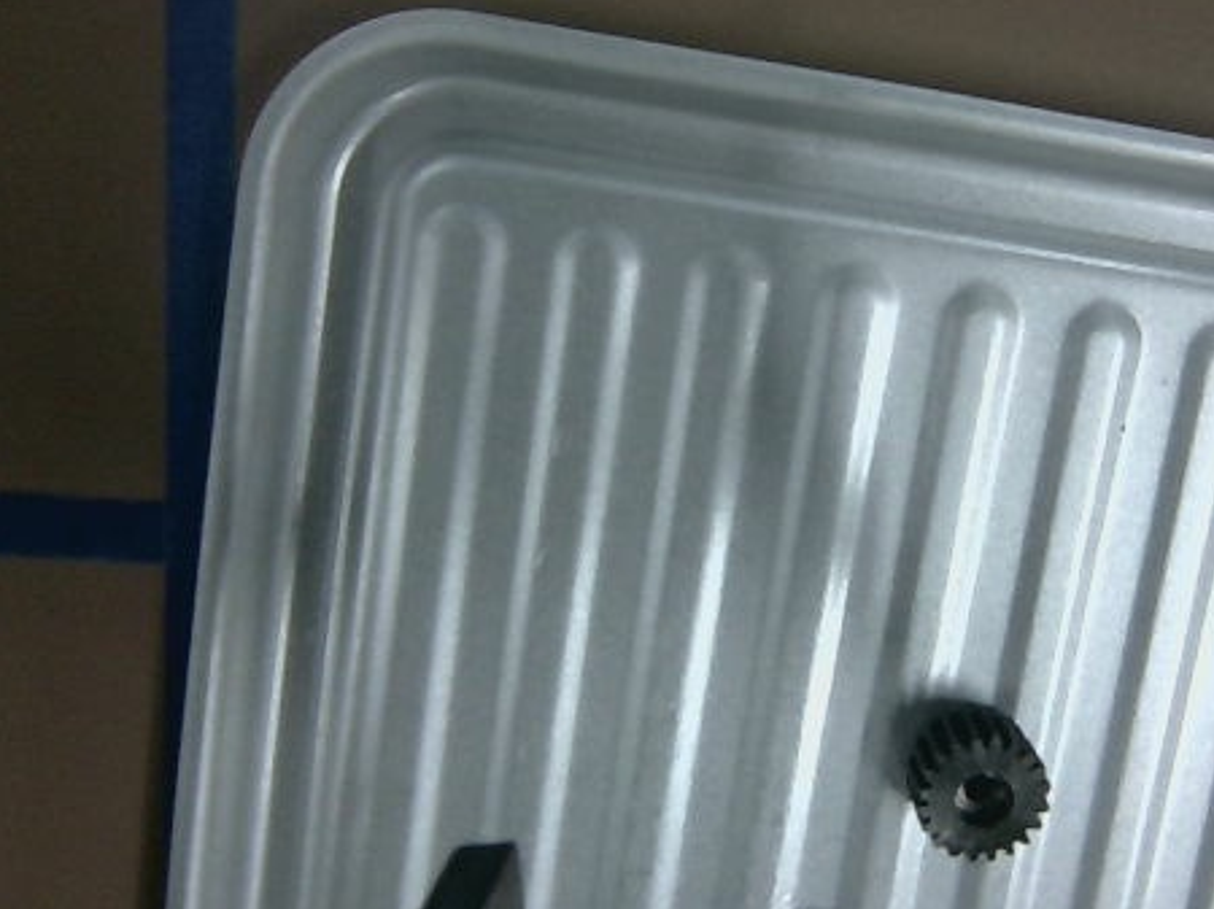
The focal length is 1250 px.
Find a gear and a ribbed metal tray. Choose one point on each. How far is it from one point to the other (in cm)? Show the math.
Gear: pixel (977, 775), depth ≈ 19.8 cm
Ribbed metal tray: pixel (700, 411), depth ≈ 19.6 cm
Difference across the image ≈ 7.2 cm
Depth difference = 19.8 - 19.6 = 0.2 cm
Distance = sqrt(difference across the image^2 + depth difference^2) = sqrt(7.2^2 + 0.2^2) = 7.2 cm
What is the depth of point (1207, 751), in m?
0.211
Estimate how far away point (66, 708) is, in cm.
19.6
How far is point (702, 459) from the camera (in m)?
0.197
